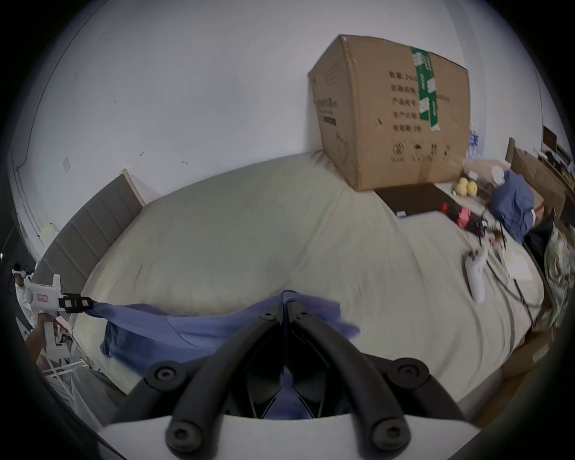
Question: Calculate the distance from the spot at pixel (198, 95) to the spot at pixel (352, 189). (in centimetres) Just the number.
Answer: 104.0

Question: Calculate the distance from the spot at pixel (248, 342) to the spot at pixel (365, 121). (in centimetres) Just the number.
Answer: 53.0

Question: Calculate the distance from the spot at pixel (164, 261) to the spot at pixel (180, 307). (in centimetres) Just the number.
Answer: 22.5

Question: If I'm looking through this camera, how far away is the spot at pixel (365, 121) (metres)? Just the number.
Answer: 0.379

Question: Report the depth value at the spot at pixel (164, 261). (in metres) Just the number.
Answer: 0.465

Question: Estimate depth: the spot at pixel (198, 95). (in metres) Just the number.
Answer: 0.727

